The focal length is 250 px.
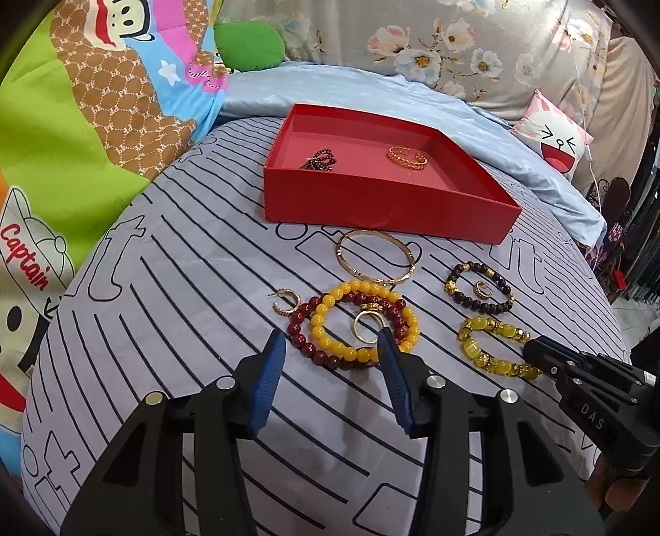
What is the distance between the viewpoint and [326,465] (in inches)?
3.77

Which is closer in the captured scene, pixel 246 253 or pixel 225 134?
pixel 246 253

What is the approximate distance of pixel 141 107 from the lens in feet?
0.790

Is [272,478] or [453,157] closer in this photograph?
[272,478]

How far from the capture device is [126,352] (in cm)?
11.0

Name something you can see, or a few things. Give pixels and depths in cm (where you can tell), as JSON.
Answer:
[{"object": "gold chain bangle", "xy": [406, 159]}, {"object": "black bead bracelet", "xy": [479, 285]}, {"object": "light blue blanket", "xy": [371, 91], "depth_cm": 57.8}, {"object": "thin gold bangle", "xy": [378, 256]}, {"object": "yellow bead bracelet", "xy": [363, 322]}, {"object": "red tray", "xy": [384, 206], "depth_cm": 19.2}]

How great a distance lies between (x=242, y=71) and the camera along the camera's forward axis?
2.286 feet

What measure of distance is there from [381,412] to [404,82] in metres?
1.174

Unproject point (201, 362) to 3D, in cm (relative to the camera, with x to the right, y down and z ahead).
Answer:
(-7.1, 5.2, 12.1)

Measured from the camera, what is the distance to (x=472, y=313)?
0.171 m

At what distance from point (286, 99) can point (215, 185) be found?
266mm

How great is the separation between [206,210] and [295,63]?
1.055 metres

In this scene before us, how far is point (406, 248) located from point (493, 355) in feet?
0.360

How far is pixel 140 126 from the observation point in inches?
9.87

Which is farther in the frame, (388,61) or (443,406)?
(388,61)

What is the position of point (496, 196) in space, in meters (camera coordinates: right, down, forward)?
(0.183, -0.079, 0.228)

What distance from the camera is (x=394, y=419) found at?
0.116m

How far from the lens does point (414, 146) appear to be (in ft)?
1.223
